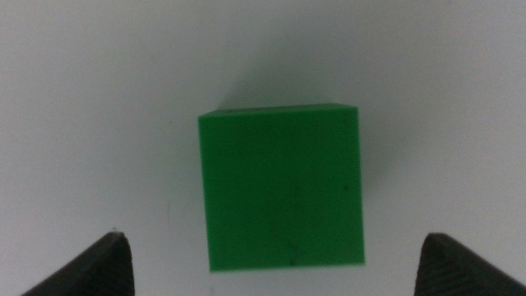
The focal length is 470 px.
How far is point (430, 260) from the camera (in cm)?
11.0
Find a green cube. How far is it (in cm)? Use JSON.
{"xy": [282, 189], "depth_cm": 14.7}
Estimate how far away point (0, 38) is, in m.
0.19
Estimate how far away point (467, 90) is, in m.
0.19
